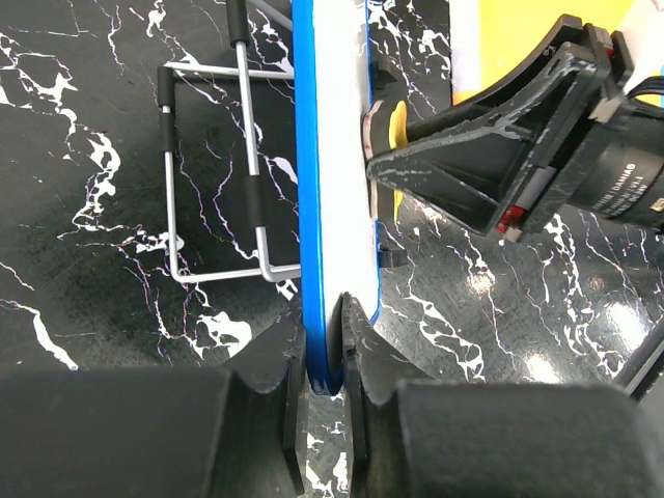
the depth at point (x=495, y=219) (metres)?
0.220 meters.
Check whether point (x=468, y=156) lies at a greater depth than point (x=449, y=81). (yes/no)
No.
I'm trying to tell which is farther from the camera, point (x=35, y=317) or point (x=288, y=56).
Point (x=288, y=56).
From this vantage point, how far off is point (x=240, y=280) (metres)?
0.297 meters.
In this picture, how far from the camera is point (x=425, y=219) (metres)?
0.350 meters.
From point (x=468, y=156), how far is point (x=449, y=81) (metres)?
0.187 meters.
